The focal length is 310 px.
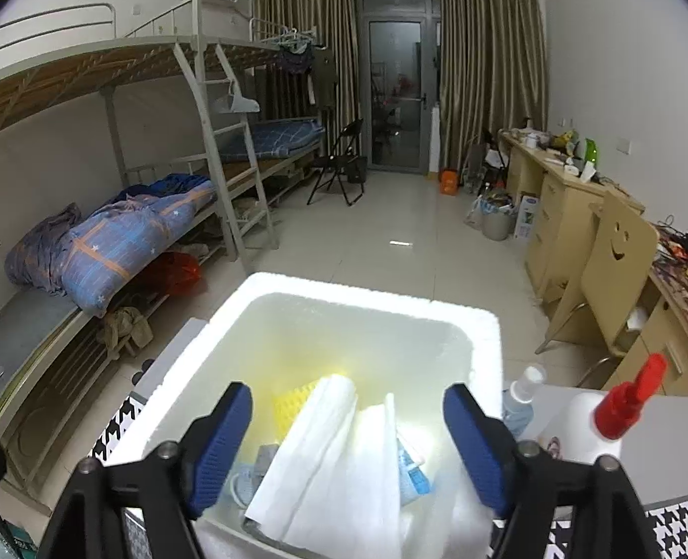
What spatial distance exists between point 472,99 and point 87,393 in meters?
3.999

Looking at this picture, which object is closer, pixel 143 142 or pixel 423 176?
pixel 143 142

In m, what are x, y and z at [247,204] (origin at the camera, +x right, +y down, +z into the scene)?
(-0.699, -0.549, 2.128)

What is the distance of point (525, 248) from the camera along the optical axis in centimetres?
207.6

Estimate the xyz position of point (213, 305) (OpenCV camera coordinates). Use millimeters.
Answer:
(-735, 136, 1637)

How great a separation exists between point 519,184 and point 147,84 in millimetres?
3122

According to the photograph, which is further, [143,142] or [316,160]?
[316,160]

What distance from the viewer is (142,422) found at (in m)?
0.121

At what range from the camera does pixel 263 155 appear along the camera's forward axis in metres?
2.652

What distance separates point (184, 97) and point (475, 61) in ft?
9.570

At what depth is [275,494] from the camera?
0.442ft

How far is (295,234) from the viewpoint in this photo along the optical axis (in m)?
2.317

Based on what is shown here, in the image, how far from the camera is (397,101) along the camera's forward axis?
313.2 centimetres

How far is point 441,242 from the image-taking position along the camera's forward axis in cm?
215.8

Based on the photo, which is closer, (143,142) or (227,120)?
(143,142)

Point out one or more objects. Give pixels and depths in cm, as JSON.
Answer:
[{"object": "white foam box", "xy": [370, 297], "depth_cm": 19.7}]

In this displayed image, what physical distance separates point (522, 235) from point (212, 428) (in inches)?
99.47

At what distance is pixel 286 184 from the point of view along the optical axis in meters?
2.894
